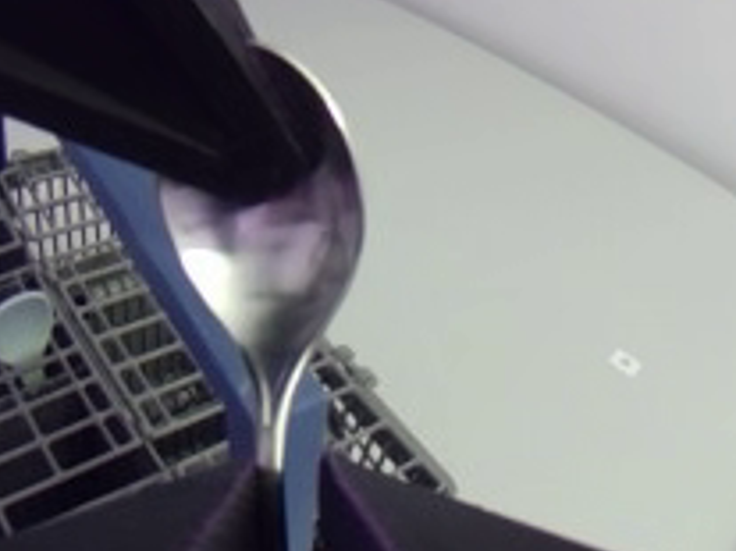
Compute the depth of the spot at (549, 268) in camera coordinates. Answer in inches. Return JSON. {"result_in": 20.6}
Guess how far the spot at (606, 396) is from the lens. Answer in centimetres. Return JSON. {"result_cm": 45.0}
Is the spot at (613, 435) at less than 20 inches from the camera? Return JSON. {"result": true}
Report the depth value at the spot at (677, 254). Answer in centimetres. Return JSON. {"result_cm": 56.5}
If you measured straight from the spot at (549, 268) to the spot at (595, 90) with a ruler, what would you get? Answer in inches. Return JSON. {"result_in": 10.3}
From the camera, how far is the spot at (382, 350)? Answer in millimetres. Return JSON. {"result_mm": 447}
